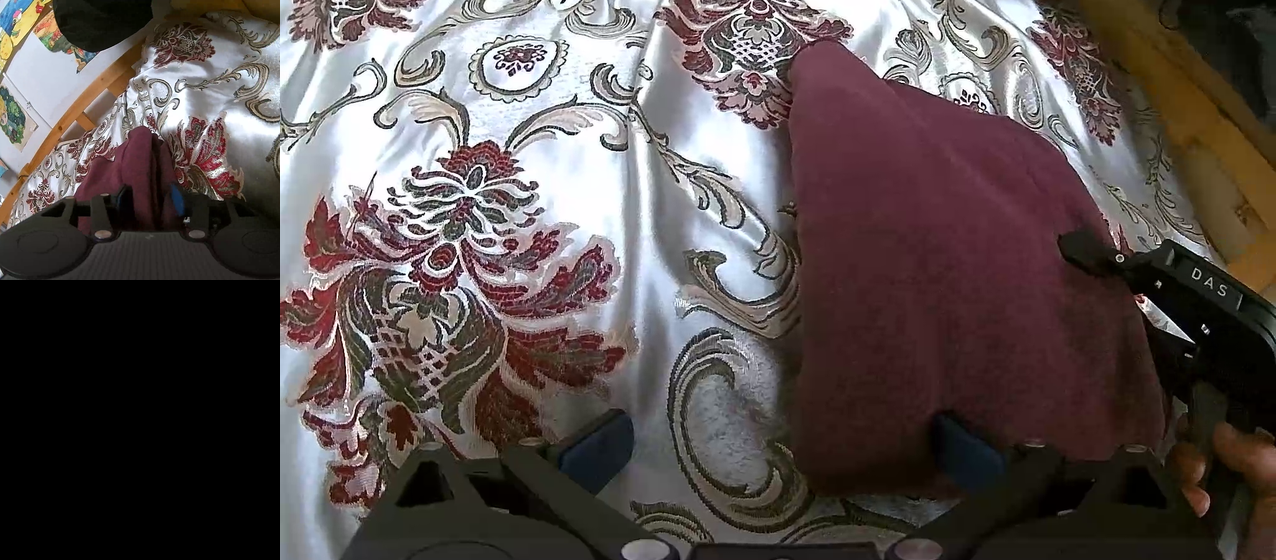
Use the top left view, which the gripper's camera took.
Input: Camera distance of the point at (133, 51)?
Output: From the lens, the point at (133, 51) is about 51.4 cm away.
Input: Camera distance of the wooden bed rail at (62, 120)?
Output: From the lens, the wooden bed rail at (62, 120) is about 63.4 cm away.
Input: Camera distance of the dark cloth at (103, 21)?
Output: From the lens, the dark cloth at (103, 21) is about 26.7 cm away.
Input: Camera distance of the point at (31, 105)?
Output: From the lens, the point at (31, 105) is about 66.8 cm away.
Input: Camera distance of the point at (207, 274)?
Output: From the lens, the point at (207, 274) is about 3.3 cm away.
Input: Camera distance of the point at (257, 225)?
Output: From the lens, the point at (257, 225) is about 4.8 cm away.
